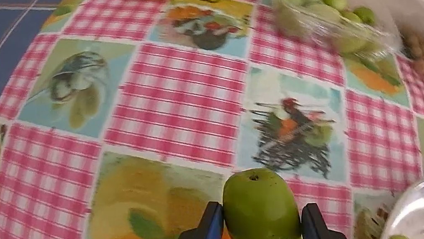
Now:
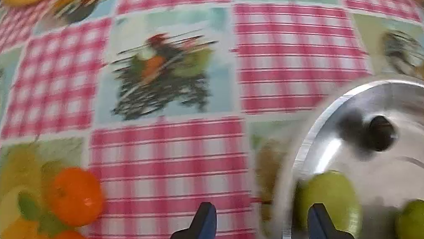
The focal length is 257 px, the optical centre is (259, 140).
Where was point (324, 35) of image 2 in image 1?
[399, 133]
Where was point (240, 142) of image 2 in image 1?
[348, 206]
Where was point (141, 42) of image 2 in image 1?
[276, 100]
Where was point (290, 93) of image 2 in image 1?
[377, 176]
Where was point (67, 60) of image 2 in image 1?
[199, 88]
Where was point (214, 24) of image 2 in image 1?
[332, 104]
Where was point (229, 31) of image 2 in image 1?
[342, 114]
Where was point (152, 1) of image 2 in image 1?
[283, 61]
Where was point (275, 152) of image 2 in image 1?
[366, 217]
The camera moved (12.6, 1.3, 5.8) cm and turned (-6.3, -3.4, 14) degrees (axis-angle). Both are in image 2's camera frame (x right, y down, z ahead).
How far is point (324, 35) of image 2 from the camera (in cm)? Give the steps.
Same point in image 1: (399, 133)
Lens distortion: too large to triangulate
Depth by eye: about 22.7 cm
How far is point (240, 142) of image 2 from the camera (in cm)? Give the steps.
Same point in image 1: (348, 206)
Lens distortion: too large to triangulate
Depth by eye: about 18.2 cm
